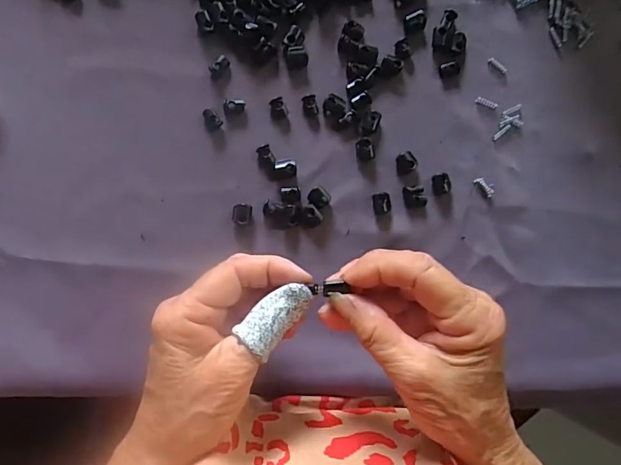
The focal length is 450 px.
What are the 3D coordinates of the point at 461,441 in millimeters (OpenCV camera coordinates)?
(75, 104, 224)

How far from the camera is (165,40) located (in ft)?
0.99

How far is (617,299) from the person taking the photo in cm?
34.8

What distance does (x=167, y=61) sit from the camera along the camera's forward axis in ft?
0.99

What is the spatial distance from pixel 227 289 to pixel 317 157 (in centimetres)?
12.4

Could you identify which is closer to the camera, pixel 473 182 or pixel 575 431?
pixel 473 182

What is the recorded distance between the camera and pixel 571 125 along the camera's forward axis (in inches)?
13.40

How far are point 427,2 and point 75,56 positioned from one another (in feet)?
0.81

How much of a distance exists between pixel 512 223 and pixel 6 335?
1.167 feet

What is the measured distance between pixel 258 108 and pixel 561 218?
23.8 centimetres

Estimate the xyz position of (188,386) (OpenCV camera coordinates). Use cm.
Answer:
(-6.0, 7.5, 22.0)

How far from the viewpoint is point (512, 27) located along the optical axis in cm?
33.5

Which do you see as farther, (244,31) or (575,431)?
(575,431)

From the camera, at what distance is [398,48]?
0.32 meters

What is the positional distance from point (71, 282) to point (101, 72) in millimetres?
140

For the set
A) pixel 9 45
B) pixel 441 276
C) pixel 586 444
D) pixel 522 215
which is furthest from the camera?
pixel 586 444

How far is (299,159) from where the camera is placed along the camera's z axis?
313mm

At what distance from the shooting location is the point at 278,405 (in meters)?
0.30

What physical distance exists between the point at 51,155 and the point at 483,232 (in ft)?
0.99

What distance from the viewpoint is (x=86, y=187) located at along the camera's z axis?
0.29 meters

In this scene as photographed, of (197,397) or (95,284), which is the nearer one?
(197,397)

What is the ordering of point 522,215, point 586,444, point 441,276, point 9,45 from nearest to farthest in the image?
1. point 441,276
2. point 9,45
3. point 522,215
4. point 586,444

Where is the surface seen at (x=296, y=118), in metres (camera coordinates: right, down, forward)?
(-0.010, -0.080, 0.313)
